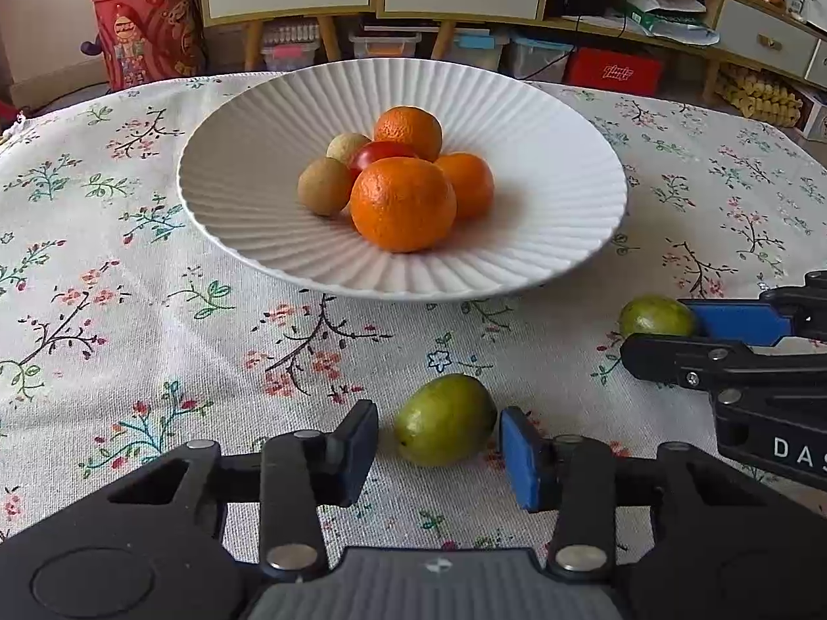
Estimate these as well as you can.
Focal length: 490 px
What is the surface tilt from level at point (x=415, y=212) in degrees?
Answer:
60 deg
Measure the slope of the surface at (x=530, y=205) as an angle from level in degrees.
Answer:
27 deg
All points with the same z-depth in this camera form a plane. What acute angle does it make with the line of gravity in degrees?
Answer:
49 deg
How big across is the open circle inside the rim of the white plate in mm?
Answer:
196 mm
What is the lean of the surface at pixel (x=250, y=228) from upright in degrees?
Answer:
61 deg
